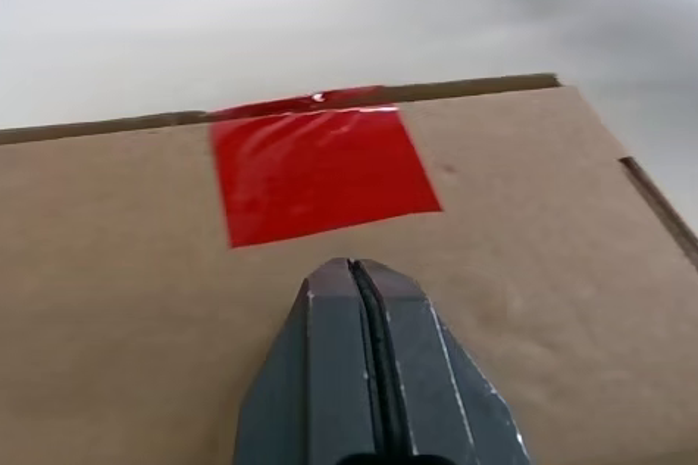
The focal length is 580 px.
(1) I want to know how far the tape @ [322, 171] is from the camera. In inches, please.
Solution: Approximately 4.7 in
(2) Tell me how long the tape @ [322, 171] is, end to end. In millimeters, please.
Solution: Approximately 42 mm
